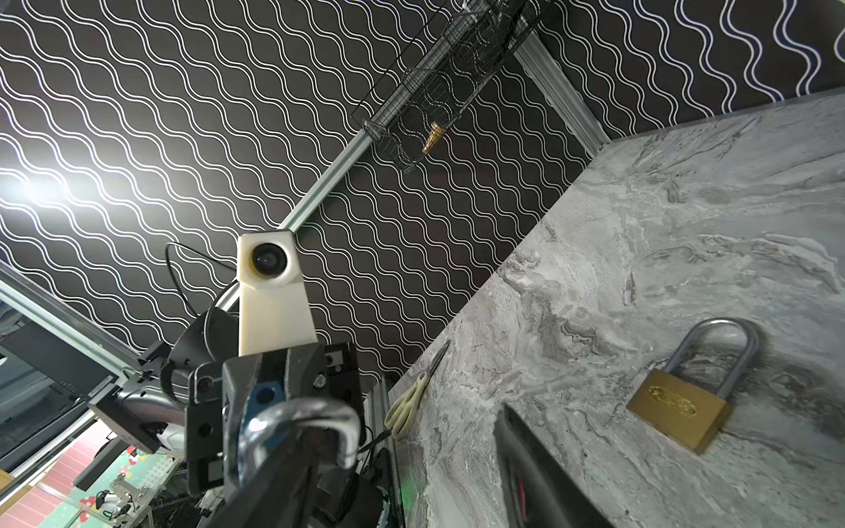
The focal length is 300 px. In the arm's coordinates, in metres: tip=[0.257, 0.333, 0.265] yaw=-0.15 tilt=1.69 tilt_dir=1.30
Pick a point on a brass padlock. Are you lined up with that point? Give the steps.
Brass padlock: pixel (688, 413)
Going straight down, the gripper lands: below the image
Error right in the image ≈ 0.089 m
Error up in the image ≈ 0.115 m
Image right, in the arm's axes = (cos(yaw), sin(yaw)) = (cos(-0.15), sin(-0.15)) = (0.989, -0.149)
Image up, in the arm's axes = (-sin(yaw), cos(yaw)) = (0.149, 0.989)
Move = error right × image right + error up × image up = 0.089 × (0.989, -0.149) + 0.115 × (0.149, 0.989) = (0.105, 0.100) m
Target = tip + move = (0.257, 0.333) + (0.105, 0.100) = (0.362, 0.433) m
Length of the move = √(0.105² + 0.100²) = 0.145 m
Lined up (within 0.02 m)? 0.145 ≥ 0.02, so no
